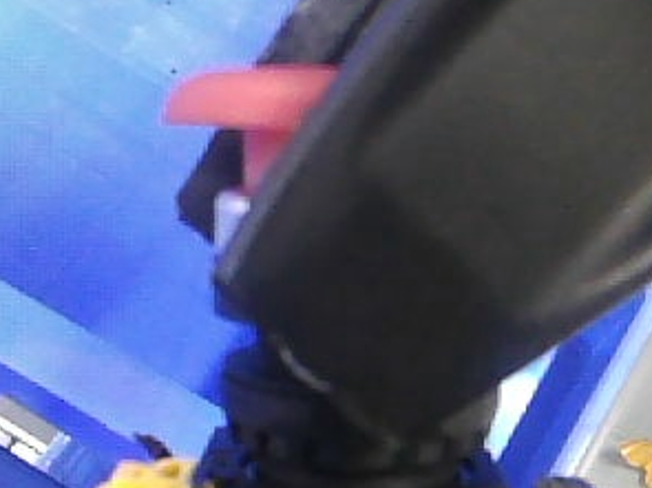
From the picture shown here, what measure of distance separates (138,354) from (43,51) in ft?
0.456

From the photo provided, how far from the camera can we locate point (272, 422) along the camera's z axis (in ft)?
0.338

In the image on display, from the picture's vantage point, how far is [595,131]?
0.076m

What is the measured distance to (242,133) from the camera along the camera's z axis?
102mm

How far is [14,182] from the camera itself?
422 mm

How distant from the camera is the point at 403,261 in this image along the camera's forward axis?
8.1 cm

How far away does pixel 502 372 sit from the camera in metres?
0.090

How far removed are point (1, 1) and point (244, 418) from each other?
39.4cm

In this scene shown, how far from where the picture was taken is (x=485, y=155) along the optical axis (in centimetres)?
7.9

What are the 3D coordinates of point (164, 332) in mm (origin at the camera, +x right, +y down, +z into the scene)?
(-60, 33, 401)

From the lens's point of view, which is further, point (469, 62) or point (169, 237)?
point (169, 237)

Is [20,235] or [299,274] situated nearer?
[299,274]

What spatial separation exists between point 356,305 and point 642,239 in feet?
0.075

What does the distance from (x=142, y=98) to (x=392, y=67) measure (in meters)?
0.378

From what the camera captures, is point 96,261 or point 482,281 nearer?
point 482,281

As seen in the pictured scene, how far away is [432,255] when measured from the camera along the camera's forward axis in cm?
8.0

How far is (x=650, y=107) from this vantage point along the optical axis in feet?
0.244

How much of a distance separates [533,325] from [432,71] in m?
0.021

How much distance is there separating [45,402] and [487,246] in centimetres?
16.4

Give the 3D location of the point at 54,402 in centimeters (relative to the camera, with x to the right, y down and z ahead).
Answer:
(-5.6, 3.3, 22.3)

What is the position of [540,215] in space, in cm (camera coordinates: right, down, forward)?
(1.6, -0.2, 7.9)
